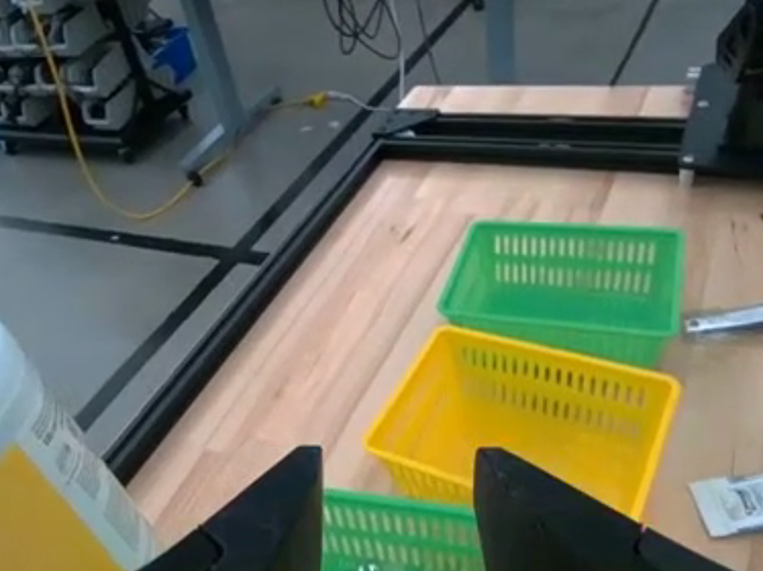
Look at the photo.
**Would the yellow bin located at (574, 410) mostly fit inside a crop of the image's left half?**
No.

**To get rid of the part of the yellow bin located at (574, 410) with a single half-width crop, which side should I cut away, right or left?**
Right.

